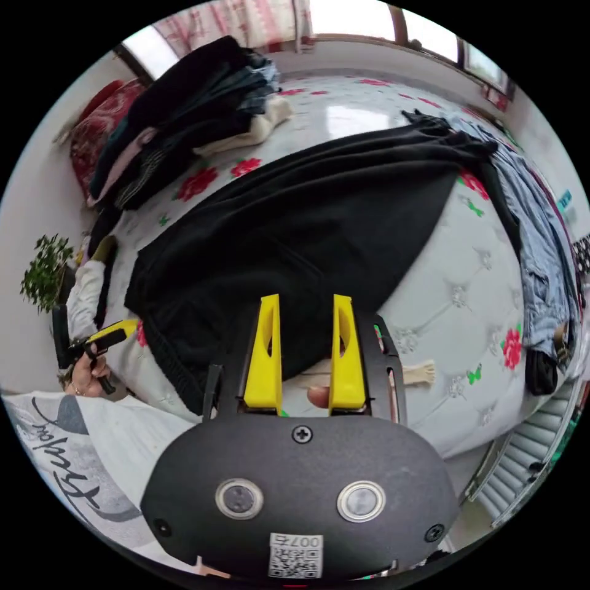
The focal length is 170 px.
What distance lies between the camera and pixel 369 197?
235 mm

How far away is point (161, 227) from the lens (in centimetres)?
35.8

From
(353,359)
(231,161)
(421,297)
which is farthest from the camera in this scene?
(231,161)

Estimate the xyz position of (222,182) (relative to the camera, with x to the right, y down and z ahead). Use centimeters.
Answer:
(-17.4, -28.7, 33.9)

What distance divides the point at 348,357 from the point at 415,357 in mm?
183

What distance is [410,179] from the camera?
22.8cm

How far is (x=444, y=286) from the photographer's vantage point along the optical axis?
19.6cm

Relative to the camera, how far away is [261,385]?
2.56 inches

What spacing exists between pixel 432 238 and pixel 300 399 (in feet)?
1.030

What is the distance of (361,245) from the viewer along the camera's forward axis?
8.74 inches

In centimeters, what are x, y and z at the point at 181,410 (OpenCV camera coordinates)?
(-19.9, 19.3, 22.9)

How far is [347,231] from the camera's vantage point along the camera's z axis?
0.746 ft

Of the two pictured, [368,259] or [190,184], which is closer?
[368,259]

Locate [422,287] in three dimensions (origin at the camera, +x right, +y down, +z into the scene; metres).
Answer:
(0.181, -0.019, 0.204)

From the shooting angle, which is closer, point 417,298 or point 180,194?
point 417,298

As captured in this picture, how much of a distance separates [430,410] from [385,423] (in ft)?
0.743

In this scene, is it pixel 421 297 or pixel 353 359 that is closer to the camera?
pixel 353 359

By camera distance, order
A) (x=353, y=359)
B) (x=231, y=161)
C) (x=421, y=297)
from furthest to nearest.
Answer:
(x=231, y=161), (x=421, y=297), (x=353, y=359)

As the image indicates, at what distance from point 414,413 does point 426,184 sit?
1.272ft

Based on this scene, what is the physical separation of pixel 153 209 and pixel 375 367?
2.215 ft

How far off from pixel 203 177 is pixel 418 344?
60.7 centimetres

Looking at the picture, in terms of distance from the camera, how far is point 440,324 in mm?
188

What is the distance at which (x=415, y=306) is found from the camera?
0.659ft
